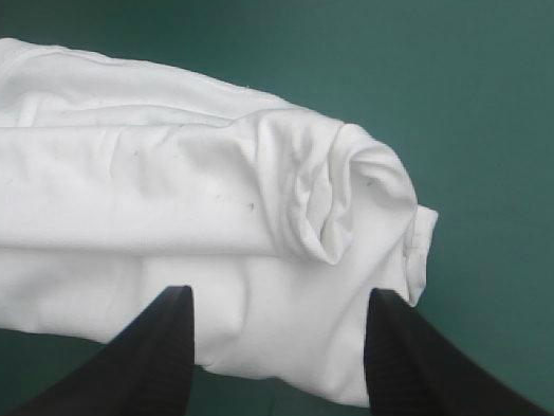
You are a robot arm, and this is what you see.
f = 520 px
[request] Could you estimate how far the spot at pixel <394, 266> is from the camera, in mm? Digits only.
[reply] 229
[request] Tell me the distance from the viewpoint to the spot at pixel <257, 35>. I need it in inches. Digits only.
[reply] 11.1
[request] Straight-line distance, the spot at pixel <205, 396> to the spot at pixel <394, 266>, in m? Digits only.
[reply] 0.121
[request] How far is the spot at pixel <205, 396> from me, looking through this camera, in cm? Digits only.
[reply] 27.2
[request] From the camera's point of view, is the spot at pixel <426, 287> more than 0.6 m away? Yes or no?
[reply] No.
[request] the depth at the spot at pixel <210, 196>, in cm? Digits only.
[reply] 22.3
